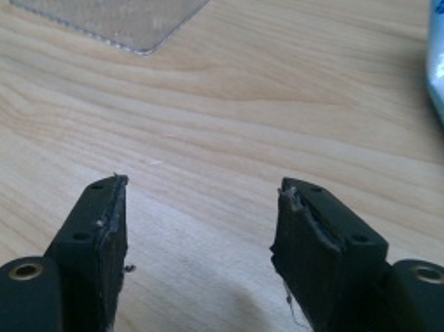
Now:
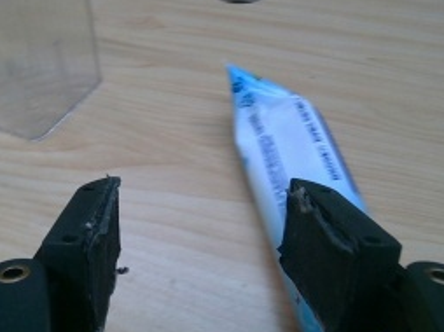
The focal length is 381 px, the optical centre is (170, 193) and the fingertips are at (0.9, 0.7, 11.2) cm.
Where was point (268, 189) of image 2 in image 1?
out of view
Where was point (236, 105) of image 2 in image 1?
[441, 31]
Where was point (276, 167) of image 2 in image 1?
out of view
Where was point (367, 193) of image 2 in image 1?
out of view
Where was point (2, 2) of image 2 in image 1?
out of view
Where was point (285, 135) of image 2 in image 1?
out of view
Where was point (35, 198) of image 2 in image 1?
[151, 127]
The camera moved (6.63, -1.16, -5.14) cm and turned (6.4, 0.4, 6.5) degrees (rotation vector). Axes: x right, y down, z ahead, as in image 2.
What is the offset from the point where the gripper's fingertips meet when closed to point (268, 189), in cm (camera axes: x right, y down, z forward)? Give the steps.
In image 1: out of view, so can't triangulate
Depth ≈ 18.1 cm
Right of the camera = (x − centre x) × depth / focal length = (268 − 170) × 18.1 / 381 = 4.7 cm
Down from the camera = (y − centre y) × depth / focal length = (189 − 193) × 18.1 / 381 = -0.2 cm
Offset = (right, down, depth) − fingertips = (4.7, -0.2, 18.1) − (0.9, 0.7, 11.2) = (3.8, -0.9, 6.9) cm
Between the fingers? no
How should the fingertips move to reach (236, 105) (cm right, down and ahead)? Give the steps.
In image 1: (441, 31)
Lens distortion: small
Without the rotation = (441, 31) rotated by (-6.4, -0.4, -6.5) degrees = (409, 52)
Parallax in x = 409 − 236 = 173 px
Pixels from centre = 409 − 170 = 239 px
Depth = (focal length × move right − pixels from centre × move ahead) / parallax = (381 × 6.63 − 239 × (-5.14)) / 173 = (2526.03 − (-1228.46)) / 173 = 3754.49 / 173 = 21.7 cm
Right of the camera = (x − centre x) × depth / focal length = (236 − 170) × 21.7 / 381 = 3.8 cm
Down from the camera = (y − centre y) × depth / focal length = (105 − 193) × 21.7 / 381 = -5.0 cm
Offset = (right, down, depth) − fingertips = (3.8, -5.0, 21.7) − (0.9, 0.7, 11.2) = (2.9, -5.7, 10.5) cm
Between the fingers? no
